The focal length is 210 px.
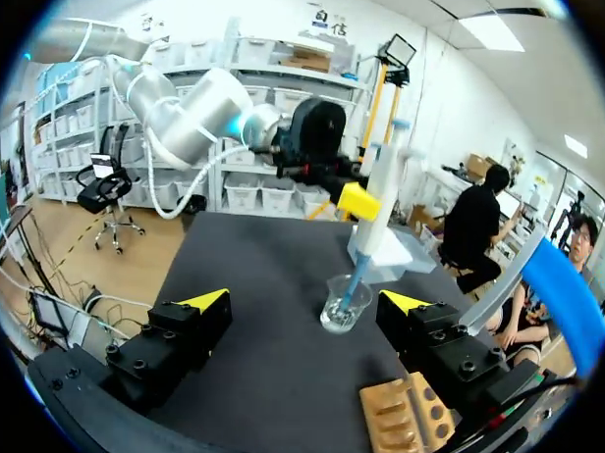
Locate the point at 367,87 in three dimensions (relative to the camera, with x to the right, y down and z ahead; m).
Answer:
(0.515, -1.097, 1.314)

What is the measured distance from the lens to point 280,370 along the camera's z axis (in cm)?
23.9

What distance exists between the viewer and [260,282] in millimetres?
374

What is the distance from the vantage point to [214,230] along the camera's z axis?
48.0 centimetres

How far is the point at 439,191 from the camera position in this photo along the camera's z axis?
2285mm

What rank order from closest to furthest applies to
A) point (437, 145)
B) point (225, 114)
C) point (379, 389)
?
point (379, 389) → point (225, 114) → point (437, 145)

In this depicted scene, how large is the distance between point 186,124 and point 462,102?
324.7 cm

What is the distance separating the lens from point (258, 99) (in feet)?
4.331

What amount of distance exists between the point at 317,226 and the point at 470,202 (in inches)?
47.75

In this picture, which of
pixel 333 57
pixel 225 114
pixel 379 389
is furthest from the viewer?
pixel 333 57

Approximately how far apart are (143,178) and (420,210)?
3.087 m

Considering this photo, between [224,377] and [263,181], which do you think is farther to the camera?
[263,181]

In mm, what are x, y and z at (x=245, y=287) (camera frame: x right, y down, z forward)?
(-104, 112, 356)

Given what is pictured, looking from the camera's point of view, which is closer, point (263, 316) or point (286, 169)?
point (286, 169)

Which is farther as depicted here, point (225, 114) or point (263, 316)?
point (263, 316)

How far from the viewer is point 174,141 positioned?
248 millimetres

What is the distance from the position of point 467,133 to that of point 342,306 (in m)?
3.296

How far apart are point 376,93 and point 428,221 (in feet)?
4.866

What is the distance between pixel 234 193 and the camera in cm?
171.6

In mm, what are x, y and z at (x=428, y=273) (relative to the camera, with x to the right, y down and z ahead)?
(330, 125, 463)

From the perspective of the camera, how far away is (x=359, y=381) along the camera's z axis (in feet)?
0.758

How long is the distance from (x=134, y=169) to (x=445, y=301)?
2593mm

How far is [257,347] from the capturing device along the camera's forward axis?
0.263 metres
